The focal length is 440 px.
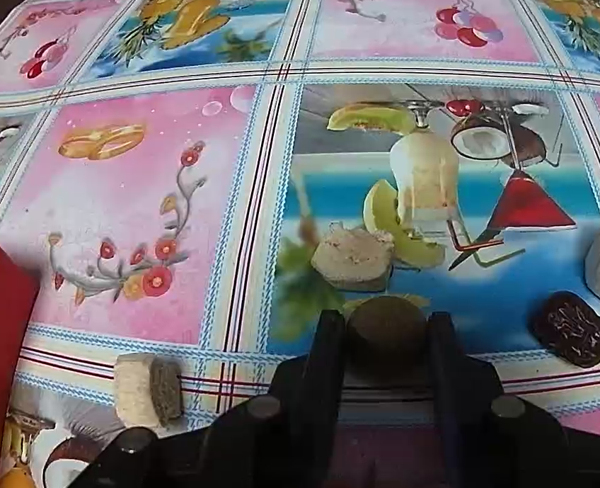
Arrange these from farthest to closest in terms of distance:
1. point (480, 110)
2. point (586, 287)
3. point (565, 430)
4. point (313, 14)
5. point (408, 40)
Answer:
point (313, 14), point (408, 40), point (480, 110), point (586, 287), point (565, 430)

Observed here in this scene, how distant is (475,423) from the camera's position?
7.7 cm

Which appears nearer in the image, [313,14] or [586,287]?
[586,287]

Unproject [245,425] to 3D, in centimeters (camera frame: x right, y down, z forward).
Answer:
(-1.2, 3.5, 7.9)

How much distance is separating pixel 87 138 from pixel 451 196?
0.585ft

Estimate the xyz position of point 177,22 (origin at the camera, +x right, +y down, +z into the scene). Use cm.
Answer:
(-8.8, -14.3, 25.7)

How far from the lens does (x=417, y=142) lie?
0.171 m

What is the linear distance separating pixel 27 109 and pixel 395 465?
0.900 feet

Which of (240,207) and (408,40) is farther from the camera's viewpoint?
(408,40)

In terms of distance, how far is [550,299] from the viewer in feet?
0.374

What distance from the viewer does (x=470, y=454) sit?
0.071 m

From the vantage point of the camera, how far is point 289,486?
0.236 feet

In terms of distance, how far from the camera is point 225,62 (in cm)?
22.0

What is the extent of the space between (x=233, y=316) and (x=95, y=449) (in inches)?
2.65

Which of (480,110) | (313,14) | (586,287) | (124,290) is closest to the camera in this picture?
(586,287)

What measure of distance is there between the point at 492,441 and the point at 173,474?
61 mm

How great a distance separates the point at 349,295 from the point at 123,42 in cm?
23.1

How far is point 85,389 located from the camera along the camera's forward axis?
0.133 meters

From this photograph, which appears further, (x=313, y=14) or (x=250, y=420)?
(x=313, y=14)

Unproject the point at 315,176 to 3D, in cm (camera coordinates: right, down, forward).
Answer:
(0.6, -2.6, 16.9)

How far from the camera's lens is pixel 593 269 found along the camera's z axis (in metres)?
0.118

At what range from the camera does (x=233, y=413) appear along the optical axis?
8.3 centimetres

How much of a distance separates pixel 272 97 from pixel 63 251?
4.63 inches
